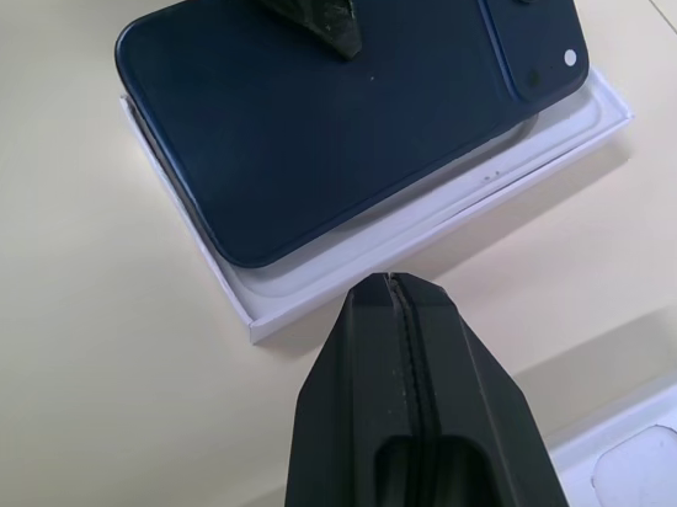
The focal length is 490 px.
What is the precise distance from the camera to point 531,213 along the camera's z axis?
0.189 meters

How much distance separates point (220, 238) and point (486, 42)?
0.113 meters

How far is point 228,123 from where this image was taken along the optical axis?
0.142m

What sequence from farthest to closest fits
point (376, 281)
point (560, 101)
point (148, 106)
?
point (560, 101)
point (148, 106)
point (376, 281)

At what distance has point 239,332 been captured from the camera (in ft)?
0.484

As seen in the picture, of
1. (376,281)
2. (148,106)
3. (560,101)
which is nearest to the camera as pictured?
(376,281)

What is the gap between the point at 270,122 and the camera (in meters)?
0.145

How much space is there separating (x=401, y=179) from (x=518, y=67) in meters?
0.063

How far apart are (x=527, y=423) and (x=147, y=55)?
134mm

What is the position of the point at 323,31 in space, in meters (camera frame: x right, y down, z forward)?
(-0.004, -0.065, 0.142)

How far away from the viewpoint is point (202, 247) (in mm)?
149

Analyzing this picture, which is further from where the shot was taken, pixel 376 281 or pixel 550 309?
pixel 550 309

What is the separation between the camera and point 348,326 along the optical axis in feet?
0.244

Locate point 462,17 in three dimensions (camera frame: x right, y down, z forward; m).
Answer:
(0.042, -0.080, 0.163)

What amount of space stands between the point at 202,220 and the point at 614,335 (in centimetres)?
15.2

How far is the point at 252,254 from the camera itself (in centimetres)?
14.6

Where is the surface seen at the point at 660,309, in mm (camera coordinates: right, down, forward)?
(125, 22, 185)

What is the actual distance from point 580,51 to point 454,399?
174 mm

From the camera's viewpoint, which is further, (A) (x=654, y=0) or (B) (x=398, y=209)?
(A) (x=654, y=0)

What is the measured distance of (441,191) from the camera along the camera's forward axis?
170 mm

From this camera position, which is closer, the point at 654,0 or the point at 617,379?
the point at 617,379

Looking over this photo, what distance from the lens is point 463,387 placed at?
64mm

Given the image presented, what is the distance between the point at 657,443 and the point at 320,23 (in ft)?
0.552
